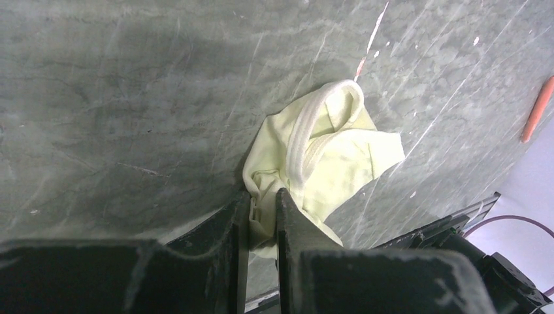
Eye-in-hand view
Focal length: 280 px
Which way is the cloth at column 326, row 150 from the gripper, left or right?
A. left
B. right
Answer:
B
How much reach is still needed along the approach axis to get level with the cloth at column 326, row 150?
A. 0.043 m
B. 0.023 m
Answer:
B
